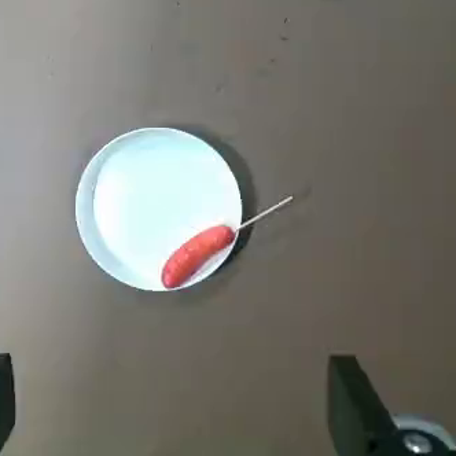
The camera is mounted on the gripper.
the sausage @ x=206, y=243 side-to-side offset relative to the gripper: Right by 10 mm.
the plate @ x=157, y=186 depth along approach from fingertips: 439 mm.
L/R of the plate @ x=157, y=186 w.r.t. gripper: Left.
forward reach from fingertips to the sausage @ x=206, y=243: 416 mm.
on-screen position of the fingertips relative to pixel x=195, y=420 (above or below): Above.
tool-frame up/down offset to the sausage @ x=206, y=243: Down by 69 mm.
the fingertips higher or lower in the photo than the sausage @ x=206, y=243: Lower.
